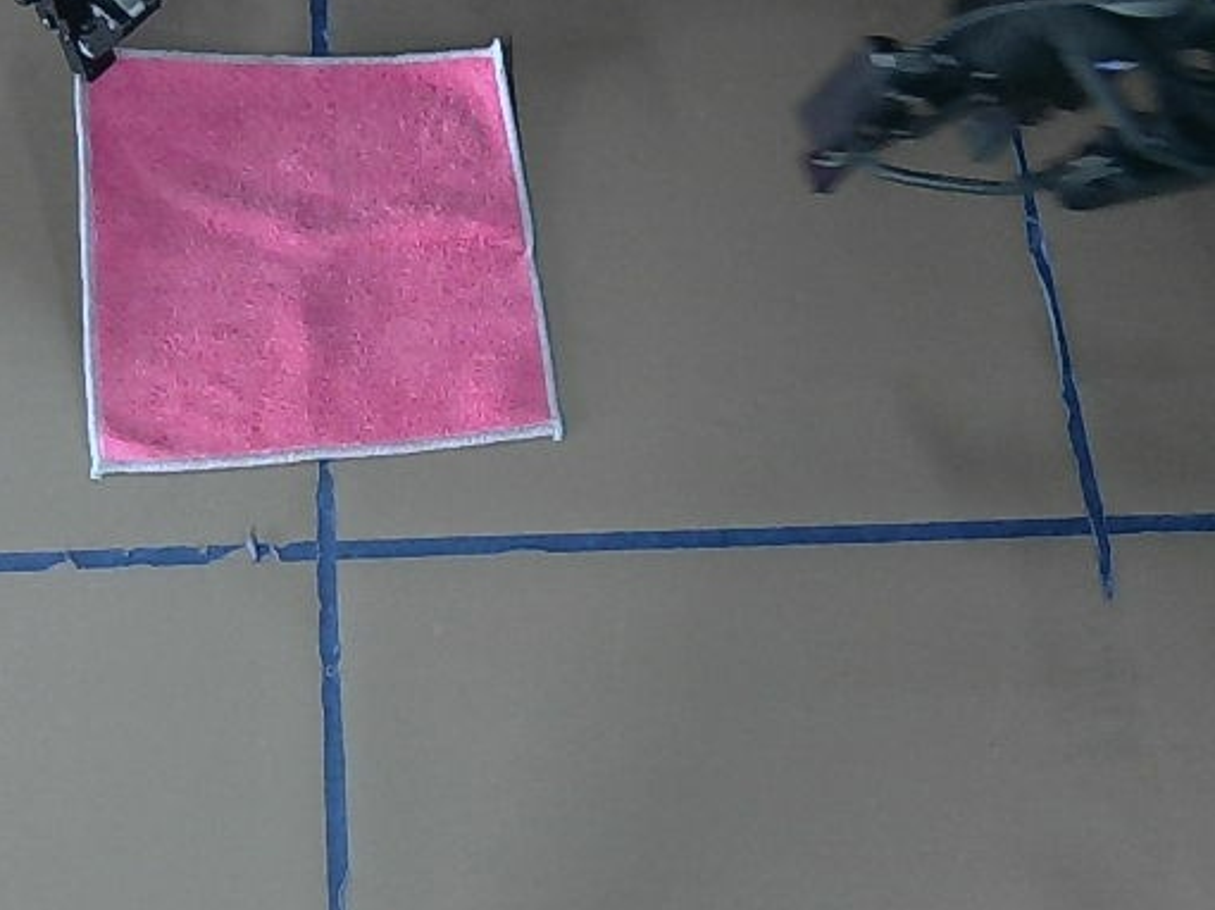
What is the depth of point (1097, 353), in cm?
90.1
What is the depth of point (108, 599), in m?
0.818
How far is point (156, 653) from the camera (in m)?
0.811
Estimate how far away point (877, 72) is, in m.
0.684
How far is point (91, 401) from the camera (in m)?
0.859
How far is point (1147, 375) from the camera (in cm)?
89.2
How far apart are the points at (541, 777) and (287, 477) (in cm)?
19.8
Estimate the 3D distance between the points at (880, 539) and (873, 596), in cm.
3.0
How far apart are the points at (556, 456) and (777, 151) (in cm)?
23.4
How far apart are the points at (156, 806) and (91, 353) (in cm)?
23.9
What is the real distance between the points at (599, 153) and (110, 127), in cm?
27.4
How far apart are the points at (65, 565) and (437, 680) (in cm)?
19.5
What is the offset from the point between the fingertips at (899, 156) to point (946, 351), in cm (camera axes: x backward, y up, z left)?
-10.2, -9.4, -5.5
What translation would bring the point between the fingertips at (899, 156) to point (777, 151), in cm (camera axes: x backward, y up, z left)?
-15.4, 2.1, 2.7
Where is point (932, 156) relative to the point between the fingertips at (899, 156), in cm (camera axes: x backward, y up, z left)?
-16.1, 1.9, -6.4
